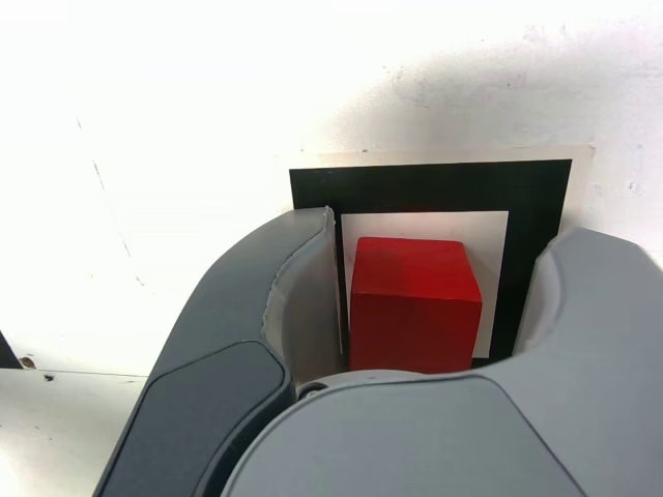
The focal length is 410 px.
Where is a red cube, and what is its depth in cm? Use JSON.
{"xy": [415, 304], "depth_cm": 12.3}
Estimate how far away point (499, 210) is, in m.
0.15
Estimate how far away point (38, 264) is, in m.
0.19
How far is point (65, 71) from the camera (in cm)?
14.5
